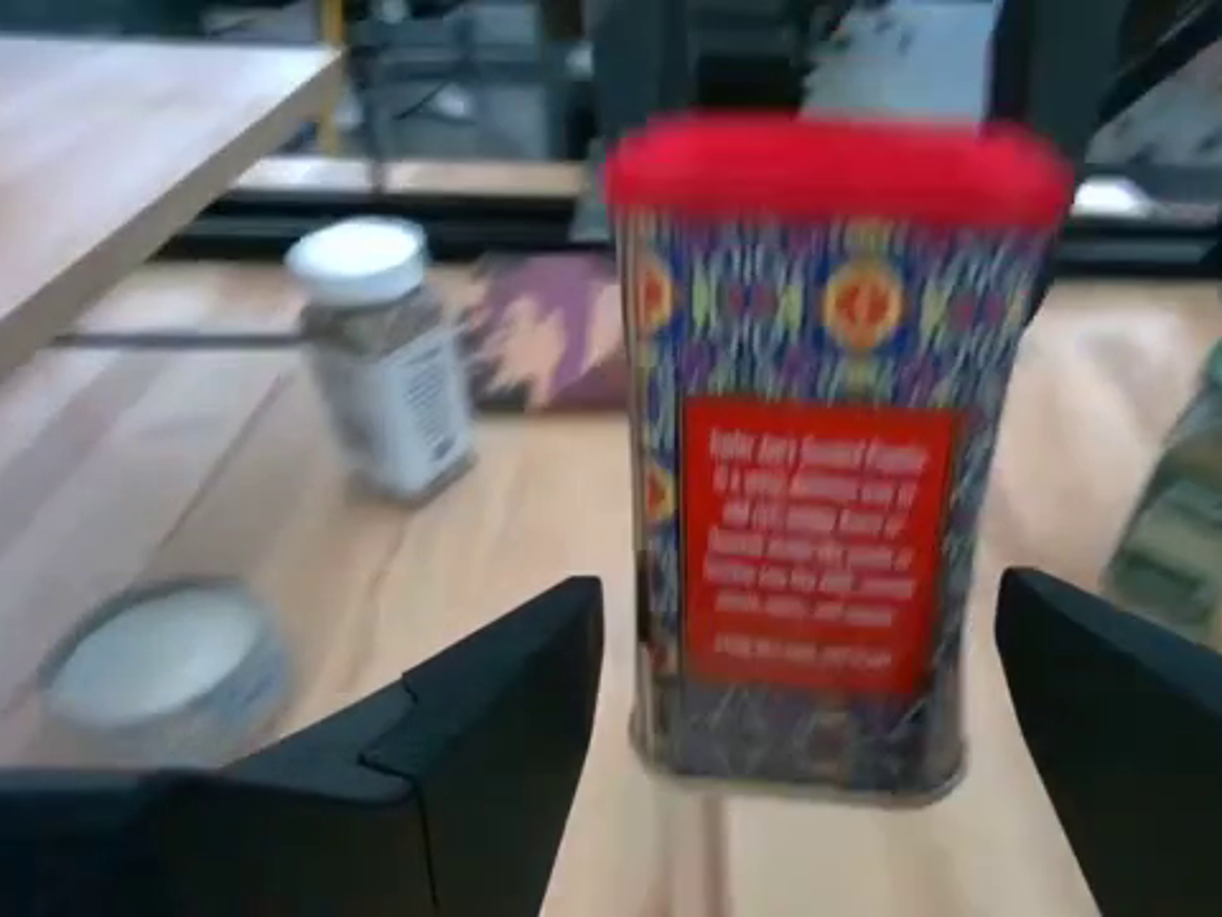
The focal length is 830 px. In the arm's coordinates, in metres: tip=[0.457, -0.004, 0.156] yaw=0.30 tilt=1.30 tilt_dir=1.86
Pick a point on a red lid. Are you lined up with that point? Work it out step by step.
Red lid: pixel (709, 164)
Spot straight below the gripper: (811, 610)
Error right in the picture ≈ -0.014 m
Error up in the picture ≈ -0.002 m
Picture right, in the arm's axes = (cos(yaw), sin(yaw)) = (cos(0.30), sin(0.30)) = (0.955, 0.296)
Picture up, in the arm's axes = (-sin(yaw), cos(yaw)) = (-0.296, 0.955)
Move = error right * picture right + error up * picture up = -0.014 * (0.955, 0.296) + (-0.002) * (-0.296, 0.955) = (-0.013, -0.006) m
Target = tip + move = (0.457, -0.004) + (-0.013, -0.006) = (0.444, -0.010) m
Distance to move = sqrt((-0.013)^2 + (-0.006)^2) = 0.014 m
Lined up (within 0.02 m)? 0.014 < 0.02, so yes
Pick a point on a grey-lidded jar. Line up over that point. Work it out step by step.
Grey-lidded jar: pixel (380, 334)
Spot straight below the gripper: (811, 610)
Error right in the picture ≈ -0.135 m
Error up in the picture ≈ 0.192 m
Picture right, in the arm's axes = (cos(yaw), sin(yaw)) = (cos(0.30), sin(0.30)) = (0.955, 0.296)
Picture up, in the arm's axes = (-sin(yaw), cos(yaw)) = (-0.296, 0.955)
Move = error right * picture right + error up * picture up = -0.135 * (0.955, 0.296) + 0.192 * (-0.296, 0.955) = (-0.186, 0.143) m
Target = tip + move = (0.457, -0.004) + (-0.186, 0.143) = (0.271, 0.139) m
Distance to move = sqrt((-0.186)^2 + 0.143^2) = 0.235 m
Lined up before the move (within 0.02 m)? 0.235 >= 0.02, so no
